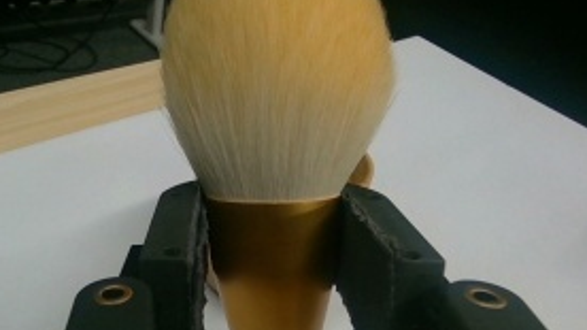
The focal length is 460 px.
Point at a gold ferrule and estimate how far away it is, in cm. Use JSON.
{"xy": [271, 239], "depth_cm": 8.6}
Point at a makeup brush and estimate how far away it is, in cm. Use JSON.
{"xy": [277, 52], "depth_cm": 7.5}
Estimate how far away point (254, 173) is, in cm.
8.2
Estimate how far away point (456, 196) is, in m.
0.36
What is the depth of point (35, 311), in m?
0.22
